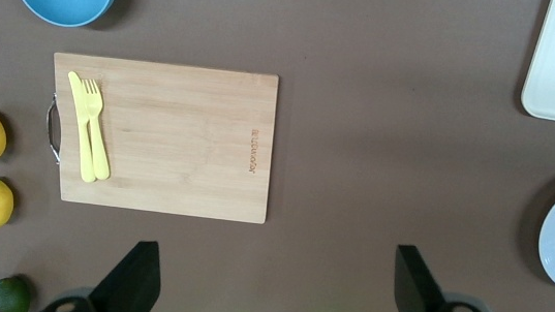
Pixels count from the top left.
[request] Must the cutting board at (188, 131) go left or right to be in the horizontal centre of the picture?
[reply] right
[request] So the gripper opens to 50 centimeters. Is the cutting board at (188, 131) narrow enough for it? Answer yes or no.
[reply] Yes.
